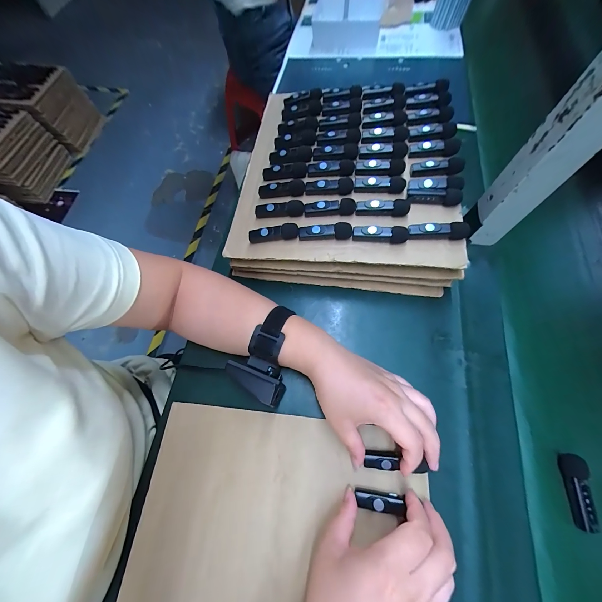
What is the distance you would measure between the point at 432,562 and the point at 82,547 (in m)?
0.267

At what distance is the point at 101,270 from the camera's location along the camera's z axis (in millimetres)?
218

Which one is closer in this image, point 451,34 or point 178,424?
point 178,424

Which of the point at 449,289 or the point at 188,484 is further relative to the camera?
the point at 449,289

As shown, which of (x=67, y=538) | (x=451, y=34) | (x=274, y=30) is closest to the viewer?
(x=67, y=538)

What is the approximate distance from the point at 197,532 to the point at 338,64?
822 mm

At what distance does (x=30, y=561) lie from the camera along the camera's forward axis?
168mm

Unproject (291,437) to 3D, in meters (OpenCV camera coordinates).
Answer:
(-0.010, 0.156, 0.291)

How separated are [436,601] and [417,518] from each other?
49 mm

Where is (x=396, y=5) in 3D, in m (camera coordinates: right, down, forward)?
(0.230, -0.709, 0.611)

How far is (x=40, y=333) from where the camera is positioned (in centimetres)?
19.1

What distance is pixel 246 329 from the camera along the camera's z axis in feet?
0.918

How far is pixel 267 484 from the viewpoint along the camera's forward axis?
275 millimetres

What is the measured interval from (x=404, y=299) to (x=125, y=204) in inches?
71.56

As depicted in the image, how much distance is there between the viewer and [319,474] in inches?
10.93

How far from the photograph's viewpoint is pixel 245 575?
0.247 m

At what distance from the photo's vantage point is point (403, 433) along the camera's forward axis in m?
0.229

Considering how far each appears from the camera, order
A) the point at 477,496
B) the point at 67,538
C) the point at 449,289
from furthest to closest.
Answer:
the point at 449,289
the point at 477,496
the point at 67,538

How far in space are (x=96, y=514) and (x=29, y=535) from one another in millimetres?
43

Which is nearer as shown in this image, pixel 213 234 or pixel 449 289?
pixel 449 289

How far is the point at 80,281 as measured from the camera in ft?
0.673

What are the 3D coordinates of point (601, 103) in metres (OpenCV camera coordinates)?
(0.233, -0.153, 0.197)

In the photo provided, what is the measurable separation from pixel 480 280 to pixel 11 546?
1.651 ft
